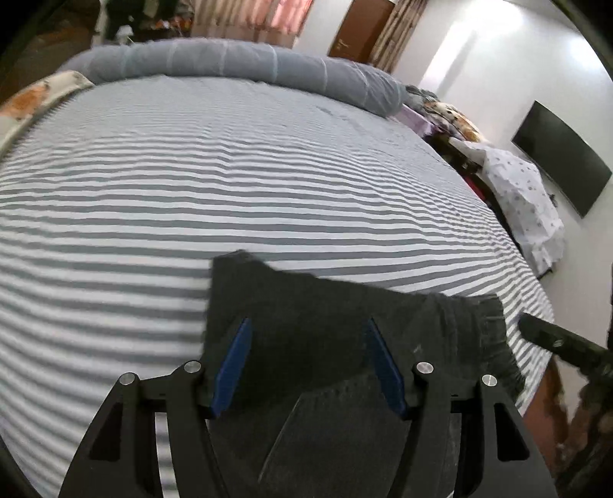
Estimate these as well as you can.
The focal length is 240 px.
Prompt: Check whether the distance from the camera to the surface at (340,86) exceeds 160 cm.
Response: nope

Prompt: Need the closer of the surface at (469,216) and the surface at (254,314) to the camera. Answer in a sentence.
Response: The surface at (254,314) is in front.

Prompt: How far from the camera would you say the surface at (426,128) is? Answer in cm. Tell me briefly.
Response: Maybe 169.8 cm.

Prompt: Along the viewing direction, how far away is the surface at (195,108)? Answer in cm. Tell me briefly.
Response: About 35.7 cm from the camera.

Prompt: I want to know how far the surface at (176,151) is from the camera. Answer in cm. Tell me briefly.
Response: Around 25.5 cm.

